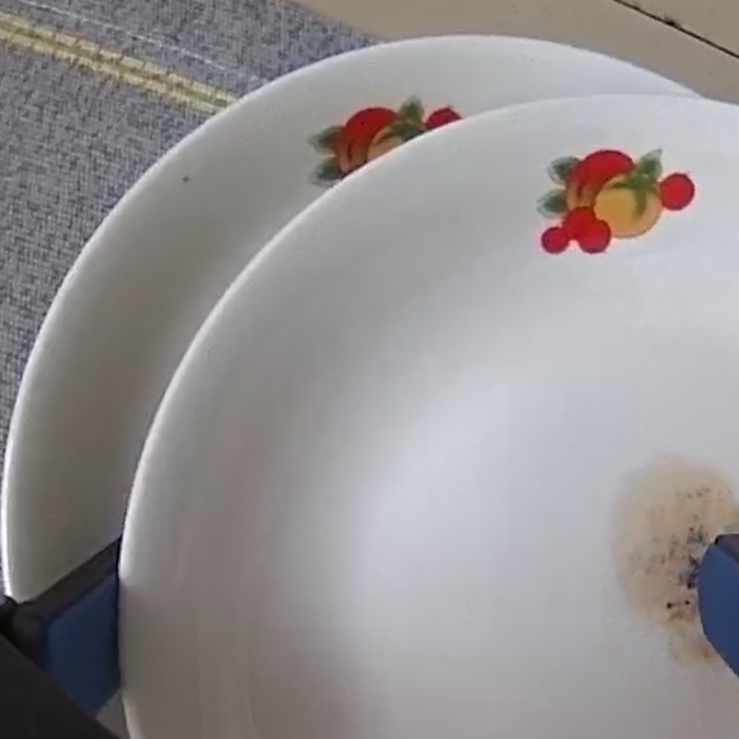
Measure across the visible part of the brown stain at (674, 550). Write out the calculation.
True size ≈ 3.0 cm
Edges: (653, 623), (699, 465)
Size in pixels = √((699 - 653)² + (623 - 465)²) = 165 px
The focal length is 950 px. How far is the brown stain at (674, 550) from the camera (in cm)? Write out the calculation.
Depth = focal length · true size / size in pixels = 950 · 3.0 / 165 = 17.3 cm
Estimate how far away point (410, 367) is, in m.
0.15
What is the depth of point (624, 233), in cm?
16.4
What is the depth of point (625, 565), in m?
0.16
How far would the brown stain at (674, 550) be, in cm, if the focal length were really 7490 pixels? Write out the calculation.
Depth = focal length · true size / size in pixels = 7490 · 3.0 / 165 = 136.2 cm
